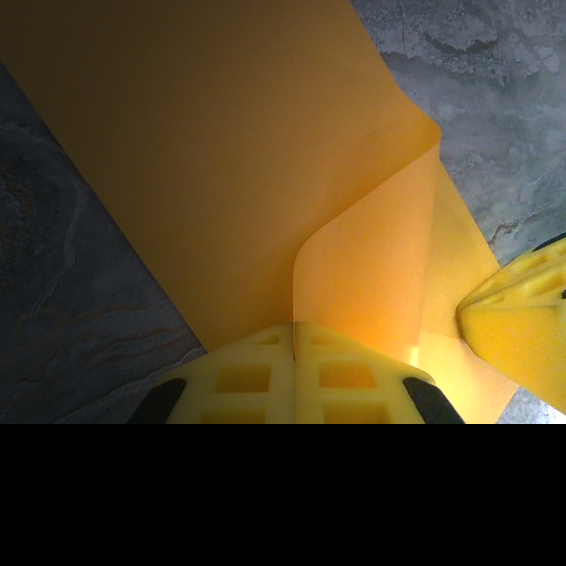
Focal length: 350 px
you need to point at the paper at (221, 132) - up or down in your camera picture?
Up
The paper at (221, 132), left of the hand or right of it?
Left
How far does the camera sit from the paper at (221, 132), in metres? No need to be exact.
0.09 m
